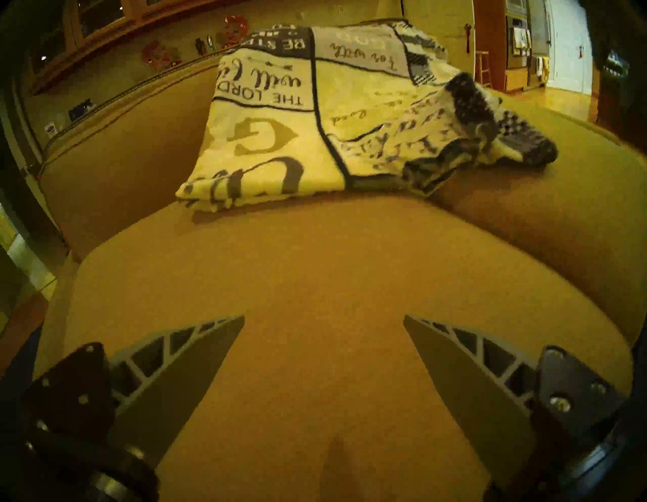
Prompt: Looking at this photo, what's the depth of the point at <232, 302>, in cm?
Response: 24.1 cm

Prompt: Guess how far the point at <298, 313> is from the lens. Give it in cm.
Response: 21.9 cm

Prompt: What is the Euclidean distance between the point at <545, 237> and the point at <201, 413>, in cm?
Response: 40.5 cm

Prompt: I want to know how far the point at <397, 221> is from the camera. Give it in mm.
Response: 296 mm

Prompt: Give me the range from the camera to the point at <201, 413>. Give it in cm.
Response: 16.8 cm

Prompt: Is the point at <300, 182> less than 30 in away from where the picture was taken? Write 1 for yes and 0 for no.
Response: 1

